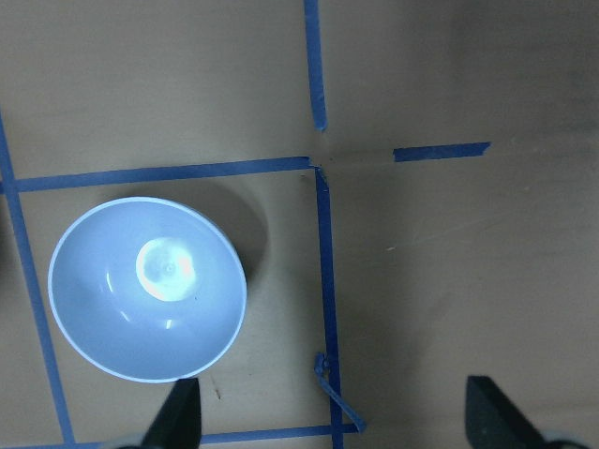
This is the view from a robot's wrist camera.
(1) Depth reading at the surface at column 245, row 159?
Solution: 0.33 m
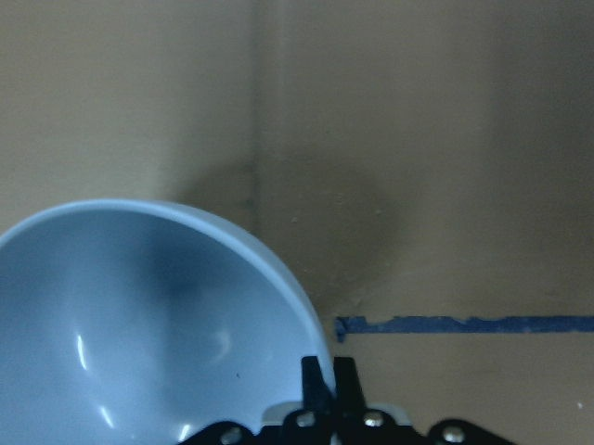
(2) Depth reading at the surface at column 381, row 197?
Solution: 0.24 m
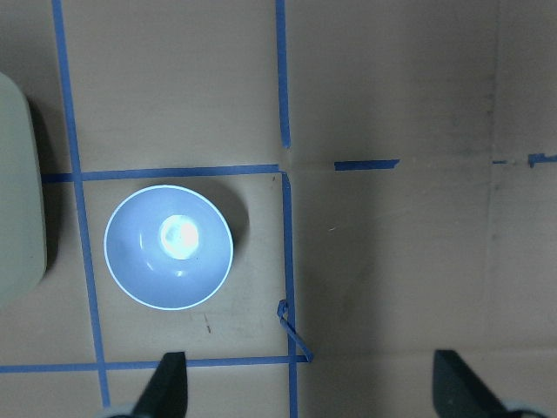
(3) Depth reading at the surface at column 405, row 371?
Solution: 0.51 m
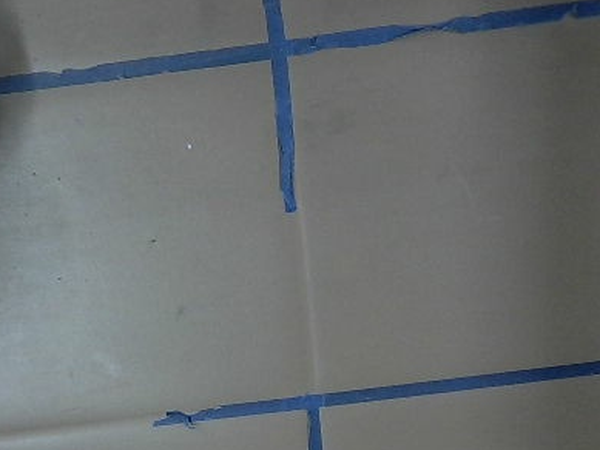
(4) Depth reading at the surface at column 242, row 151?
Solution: 0.45 m
